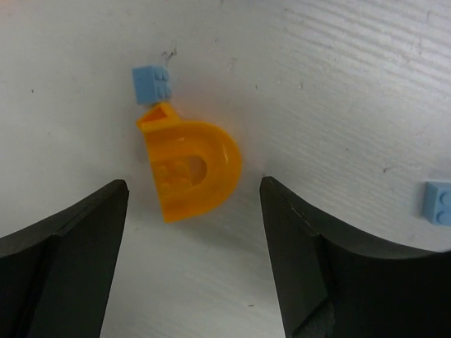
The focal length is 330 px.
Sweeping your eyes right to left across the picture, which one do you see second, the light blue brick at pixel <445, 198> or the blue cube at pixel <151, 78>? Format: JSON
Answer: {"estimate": "the blue cube"}
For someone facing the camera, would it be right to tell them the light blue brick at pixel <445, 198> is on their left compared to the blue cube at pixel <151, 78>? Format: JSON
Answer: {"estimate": "yes"}
